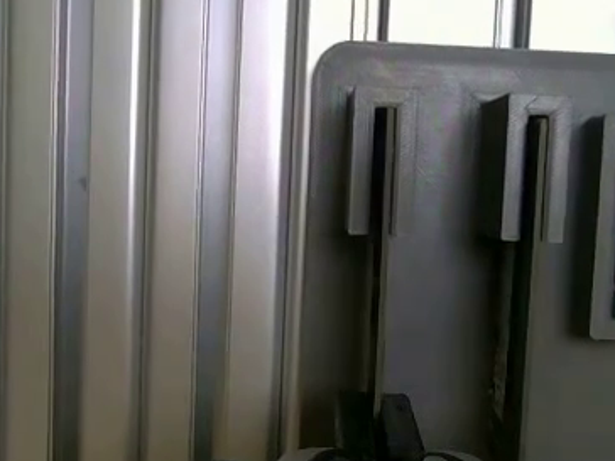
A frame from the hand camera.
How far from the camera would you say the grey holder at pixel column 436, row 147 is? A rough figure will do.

7 in.

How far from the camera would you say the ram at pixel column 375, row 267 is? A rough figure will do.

7 in.

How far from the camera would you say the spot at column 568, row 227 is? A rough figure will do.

7 in.

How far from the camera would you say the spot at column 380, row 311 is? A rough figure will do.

7 in.

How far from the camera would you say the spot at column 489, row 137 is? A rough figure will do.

7 in.

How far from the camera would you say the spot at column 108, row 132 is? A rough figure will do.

7 in.

